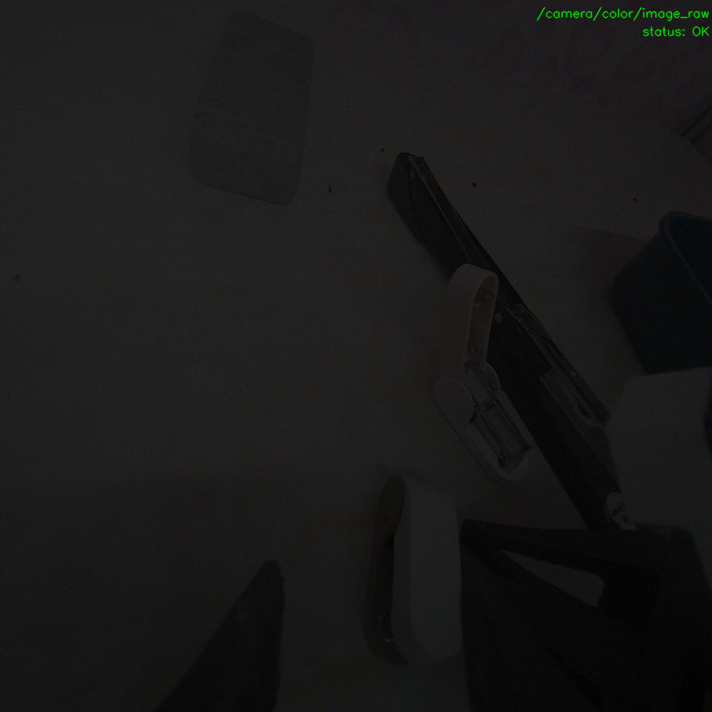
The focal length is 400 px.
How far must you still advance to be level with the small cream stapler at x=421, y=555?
0.039 m
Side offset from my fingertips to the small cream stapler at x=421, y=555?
right by 0.021 m
